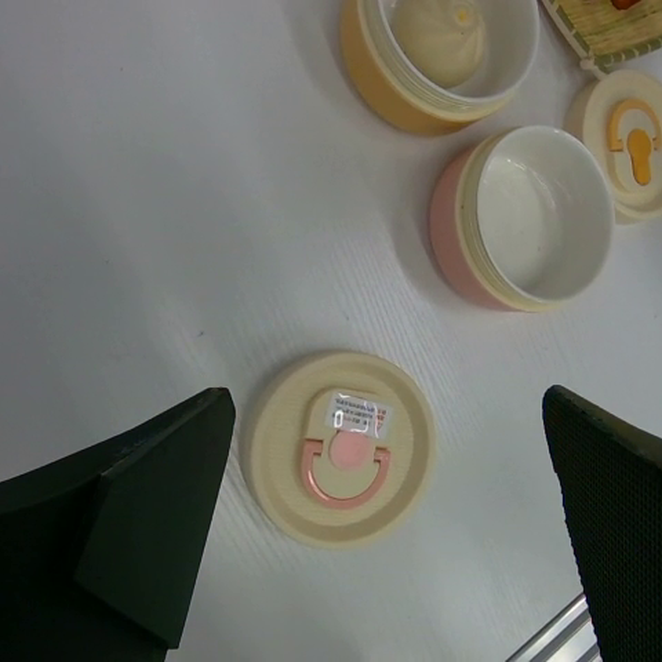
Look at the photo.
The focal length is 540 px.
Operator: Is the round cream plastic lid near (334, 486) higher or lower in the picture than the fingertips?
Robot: lower
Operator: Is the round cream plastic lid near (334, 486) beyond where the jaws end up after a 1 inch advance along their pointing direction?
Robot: yes
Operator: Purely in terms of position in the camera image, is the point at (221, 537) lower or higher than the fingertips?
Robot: lower
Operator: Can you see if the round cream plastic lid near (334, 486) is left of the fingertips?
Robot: yes
